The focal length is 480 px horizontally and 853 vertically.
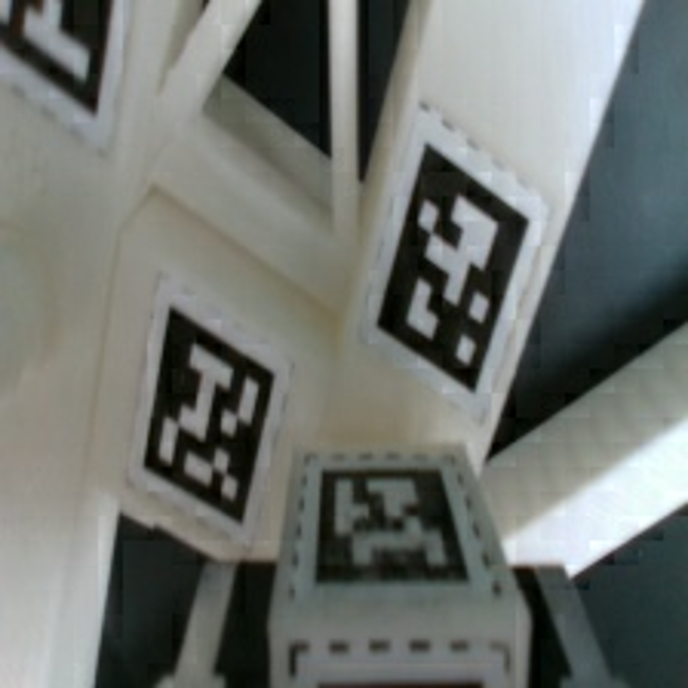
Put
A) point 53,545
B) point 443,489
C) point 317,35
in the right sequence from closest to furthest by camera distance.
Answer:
point 443,489 < point 53,545 < point 317,35

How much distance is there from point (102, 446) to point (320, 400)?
0.139 ft

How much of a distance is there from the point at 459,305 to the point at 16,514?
89 mm

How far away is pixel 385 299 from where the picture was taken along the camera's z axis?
0.087 metres

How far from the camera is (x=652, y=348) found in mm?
194

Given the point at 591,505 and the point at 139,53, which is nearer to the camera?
the point at 139,53

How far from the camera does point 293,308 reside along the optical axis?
0.307ft

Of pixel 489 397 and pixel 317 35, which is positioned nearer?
pixel 489 397

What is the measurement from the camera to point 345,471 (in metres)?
0.078

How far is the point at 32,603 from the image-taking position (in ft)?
0.332

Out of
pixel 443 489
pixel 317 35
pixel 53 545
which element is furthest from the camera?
pixel 317 35

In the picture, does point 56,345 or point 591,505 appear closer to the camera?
point 56,345

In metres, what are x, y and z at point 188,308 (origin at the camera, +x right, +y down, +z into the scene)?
(-0.029, -0.003, 0.088)

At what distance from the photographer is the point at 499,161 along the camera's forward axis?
0.267 feet

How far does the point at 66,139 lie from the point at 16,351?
0.070 feet

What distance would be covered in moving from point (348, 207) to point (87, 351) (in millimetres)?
50

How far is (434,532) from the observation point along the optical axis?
0.068m

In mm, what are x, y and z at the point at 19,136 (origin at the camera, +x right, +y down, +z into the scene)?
(-54, -19, 80)

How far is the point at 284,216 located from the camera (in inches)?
3.65

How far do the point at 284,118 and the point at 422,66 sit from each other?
106mm

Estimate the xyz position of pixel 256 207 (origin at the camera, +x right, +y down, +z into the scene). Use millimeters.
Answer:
(-18, -14, 92)

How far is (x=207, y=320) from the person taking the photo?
8.8 cm

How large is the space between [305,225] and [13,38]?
0.050 metres
